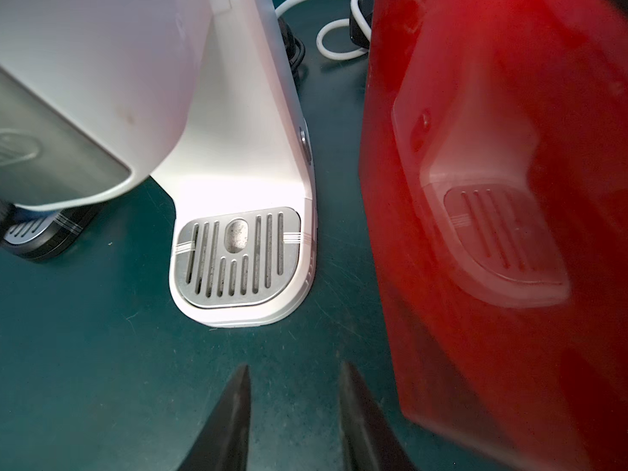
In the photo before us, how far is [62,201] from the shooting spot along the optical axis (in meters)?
0.077

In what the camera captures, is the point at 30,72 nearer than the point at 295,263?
Yes

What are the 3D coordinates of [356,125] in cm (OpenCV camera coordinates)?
(4.0, -10.1, 28.7)

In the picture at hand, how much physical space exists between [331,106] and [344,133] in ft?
0.127

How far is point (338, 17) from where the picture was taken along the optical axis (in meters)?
0.368

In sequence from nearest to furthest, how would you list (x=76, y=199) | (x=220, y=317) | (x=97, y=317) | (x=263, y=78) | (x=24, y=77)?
1. (x=24, y=77)
2. (x=76, y=199)
3. (x=263, y=78)
4. (x=220, y=317)
5. (x=97, y=317)

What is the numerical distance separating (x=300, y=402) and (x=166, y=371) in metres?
0.104

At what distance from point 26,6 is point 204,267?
17.9 centimetres

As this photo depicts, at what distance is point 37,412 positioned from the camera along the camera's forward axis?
0.676 feet

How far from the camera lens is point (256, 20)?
13.3cm

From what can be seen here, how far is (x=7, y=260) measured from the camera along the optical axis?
27.1cm

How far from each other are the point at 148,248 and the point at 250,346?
0.136 meters

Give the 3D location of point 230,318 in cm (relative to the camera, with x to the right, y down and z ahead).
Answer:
(-6.2, 5.6, 20.3)

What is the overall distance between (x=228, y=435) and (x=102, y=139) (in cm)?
7.7

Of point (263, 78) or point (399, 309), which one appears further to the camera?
point (399, 309)

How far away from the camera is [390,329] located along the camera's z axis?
204 millimetres

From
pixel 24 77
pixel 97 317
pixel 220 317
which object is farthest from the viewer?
pixel 97 317

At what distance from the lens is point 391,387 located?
7.44 inches

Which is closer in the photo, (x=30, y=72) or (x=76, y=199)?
(x=30, y=72)

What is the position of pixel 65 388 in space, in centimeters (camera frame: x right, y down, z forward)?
(-19.9, 11.4, 21.1)

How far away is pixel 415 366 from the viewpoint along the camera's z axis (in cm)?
19.2

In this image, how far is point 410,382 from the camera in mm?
188

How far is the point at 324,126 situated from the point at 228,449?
10.72 inches
